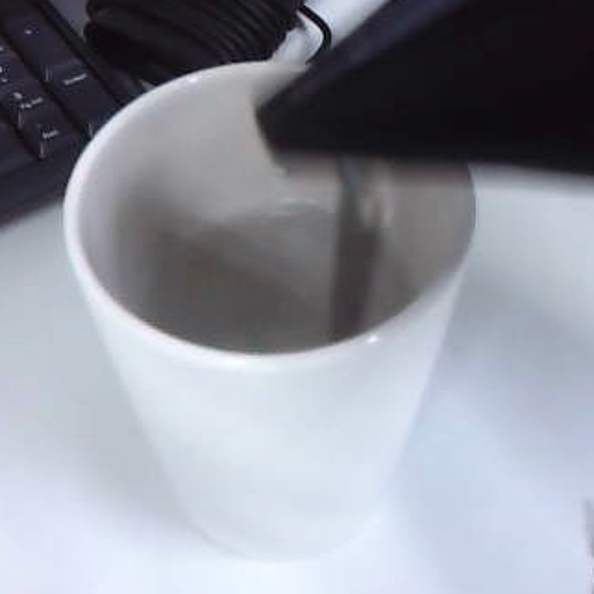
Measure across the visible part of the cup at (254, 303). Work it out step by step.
Physical span ≈ 8.2 cm
Opposite edges: (65, 231), (429, 371)
Apparent span = √((429 - 65)² + (371 - 231)²) = 390 px
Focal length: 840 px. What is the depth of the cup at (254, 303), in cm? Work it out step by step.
Distance = focal length × physical span / apparent span = 840 × 8.2 / 390 = 17.7 cm
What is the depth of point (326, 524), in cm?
22.7
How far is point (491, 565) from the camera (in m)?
0.252
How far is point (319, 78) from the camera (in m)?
0.130
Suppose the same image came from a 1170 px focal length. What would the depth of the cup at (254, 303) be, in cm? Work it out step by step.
Distance = focal length × physical span / apparent span = 1170 × 8.2 / 390 = 24.6 cm
